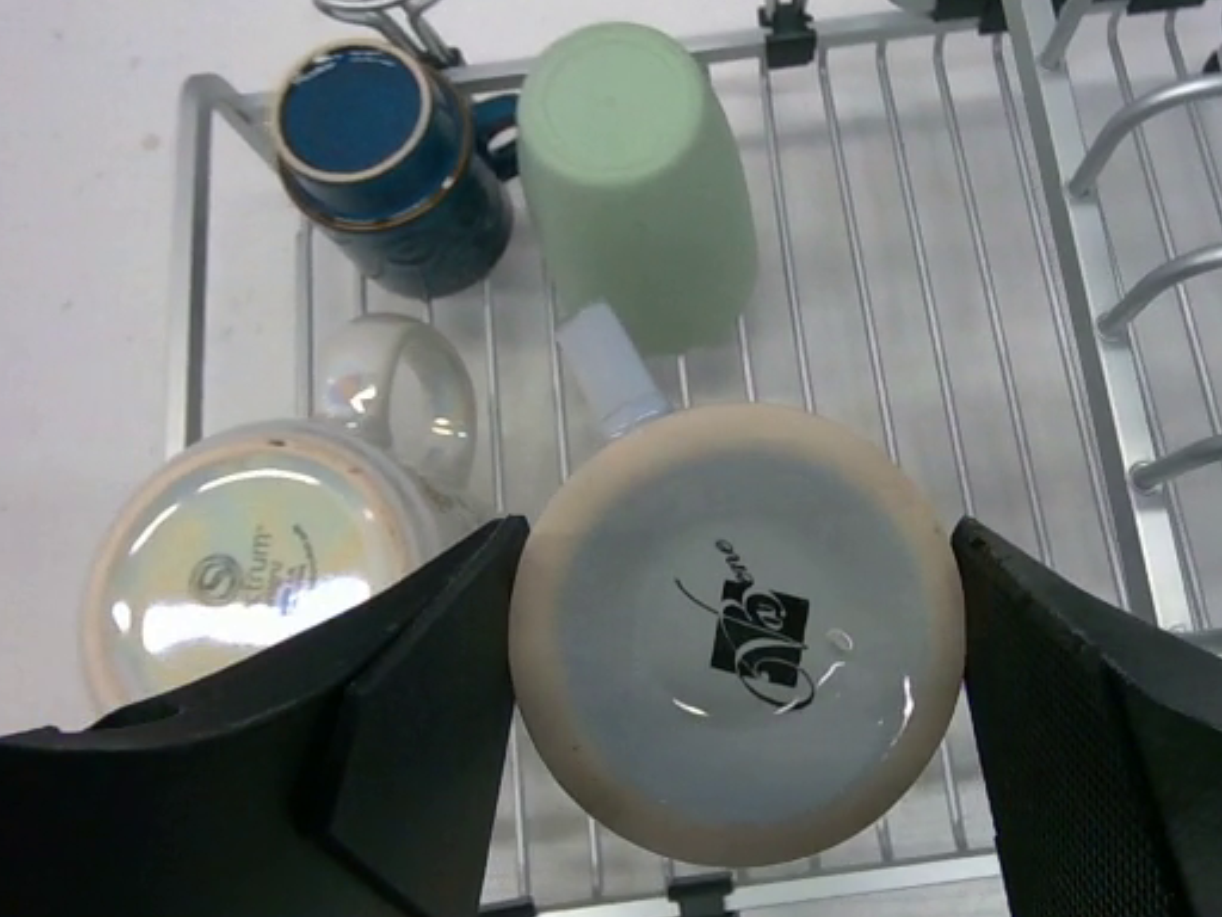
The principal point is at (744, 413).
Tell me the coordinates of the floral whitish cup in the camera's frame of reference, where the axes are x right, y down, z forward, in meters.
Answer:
[-0.113, 0.037, 0.215]
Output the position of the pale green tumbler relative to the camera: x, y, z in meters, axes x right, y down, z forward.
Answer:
[-0.027, -0.061, 0.253]
